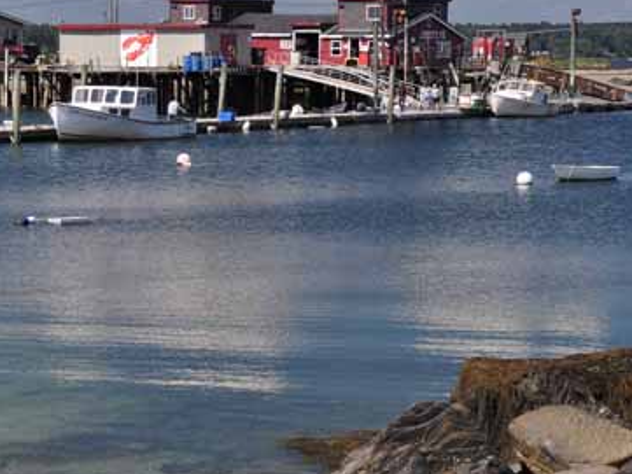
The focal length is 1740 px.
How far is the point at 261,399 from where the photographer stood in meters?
21.2

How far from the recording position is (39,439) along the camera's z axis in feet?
63.2

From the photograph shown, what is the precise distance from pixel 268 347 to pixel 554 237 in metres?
18.7

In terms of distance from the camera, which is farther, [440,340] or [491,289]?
[491,289]

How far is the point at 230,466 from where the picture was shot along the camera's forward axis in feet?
58.9

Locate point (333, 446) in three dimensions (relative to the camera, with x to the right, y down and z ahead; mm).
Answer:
(188, 2259, 18631)

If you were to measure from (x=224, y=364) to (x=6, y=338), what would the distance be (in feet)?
13.9

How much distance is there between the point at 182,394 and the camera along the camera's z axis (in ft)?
70.3

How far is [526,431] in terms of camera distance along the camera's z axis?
15193 mm

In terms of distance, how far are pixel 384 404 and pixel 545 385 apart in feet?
15.0

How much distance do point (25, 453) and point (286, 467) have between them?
2921mm

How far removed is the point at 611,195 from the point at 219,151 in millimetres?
23958

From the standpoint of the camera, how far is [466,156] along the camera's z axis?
7403cm

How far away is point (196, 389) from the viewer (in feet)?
71.5

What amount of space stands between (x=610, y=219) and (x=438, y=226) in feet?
15.7

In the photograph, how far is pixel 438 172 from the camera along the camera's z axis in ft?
216

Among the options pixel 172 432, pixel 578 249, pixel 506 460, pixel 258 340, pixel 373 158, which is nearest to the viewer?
pixel 506 460

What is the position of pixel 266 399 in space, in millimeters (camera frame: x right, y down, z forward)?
(-598, 1988, 21156)

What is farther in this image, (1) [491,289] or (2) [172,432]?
(1) [491,289]

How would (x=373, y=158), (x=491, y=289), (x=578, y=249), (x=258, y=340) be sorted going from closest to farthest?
(x=258, y=340) < (x=491, y=289) < (x=578, y=249) < (x=373, y=158)

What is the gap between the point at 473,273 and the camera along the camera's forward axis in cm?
3486

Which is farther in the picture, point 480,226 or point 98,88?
point 98,88

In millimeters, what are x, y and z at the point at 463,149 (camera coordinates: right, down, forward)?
(6582, -3915, 77979)
